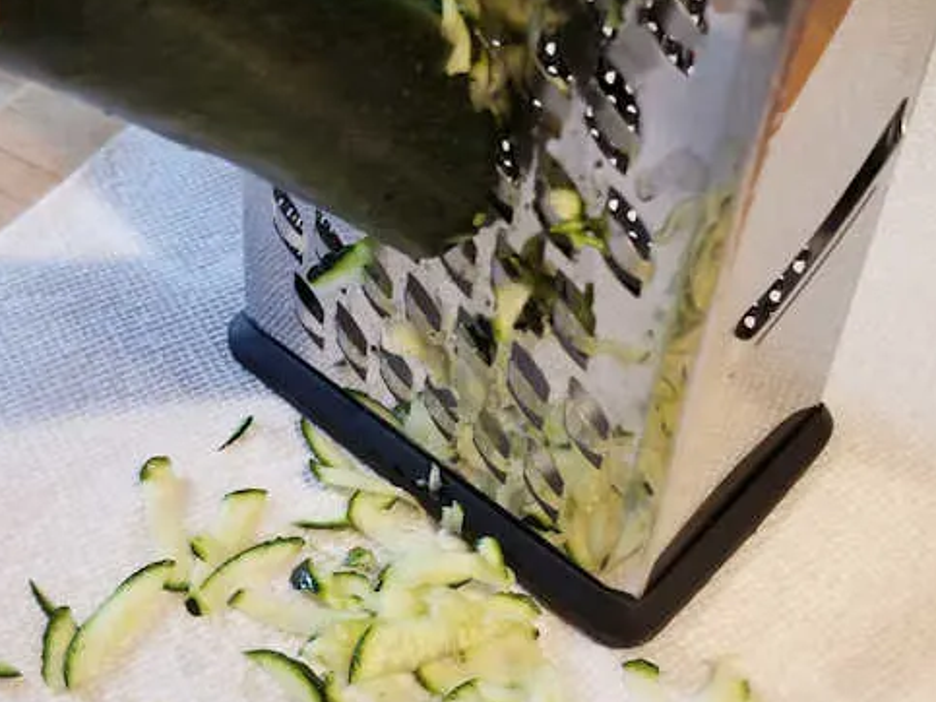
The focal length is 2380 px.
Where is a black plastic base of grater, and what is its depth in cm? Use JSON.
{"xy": [520, 540], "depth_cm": 42.8}
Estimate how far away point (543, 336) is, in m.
0.400
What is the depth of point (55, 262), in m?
0.492
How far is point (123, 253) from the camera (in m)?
0.496
